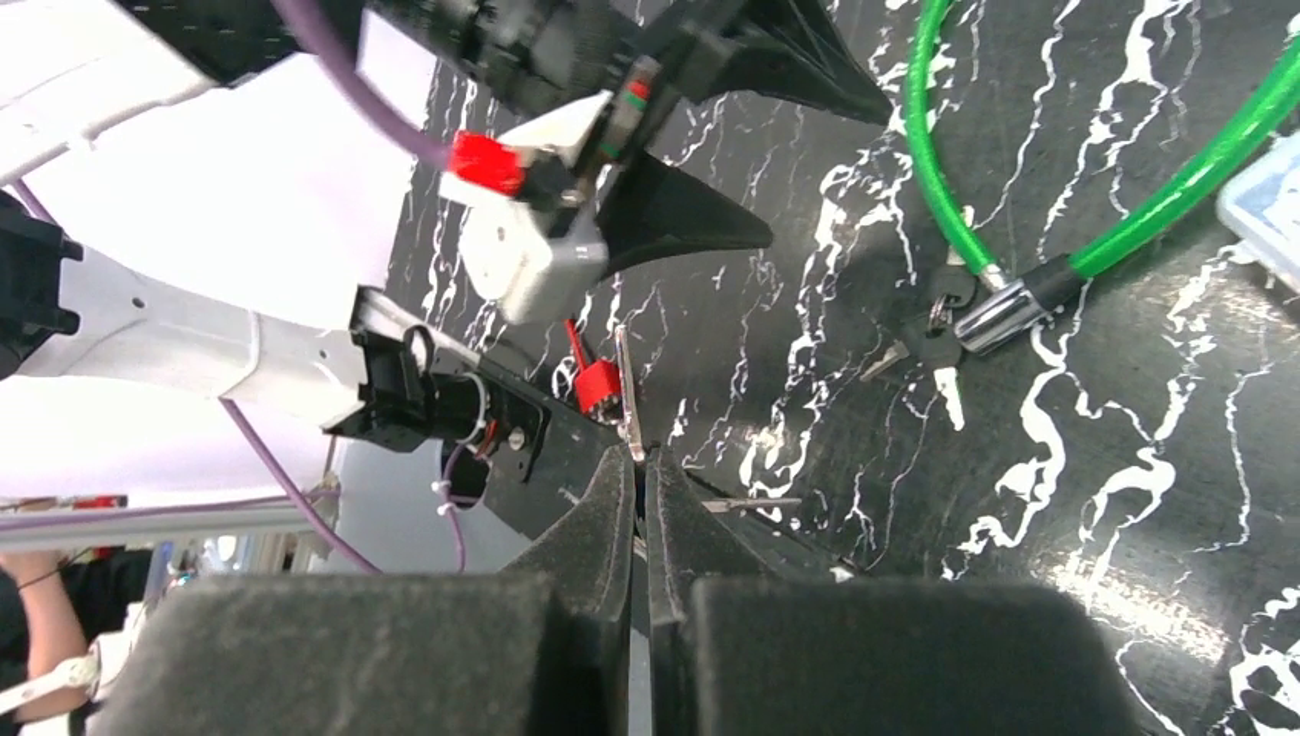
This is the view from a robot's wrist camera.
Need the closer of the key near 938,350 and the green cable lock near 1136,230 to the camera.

the green cable lock

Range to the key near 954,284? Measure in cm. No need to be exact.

34cm

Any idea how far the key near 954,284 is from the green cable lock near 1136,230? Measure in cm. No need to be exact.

9cm

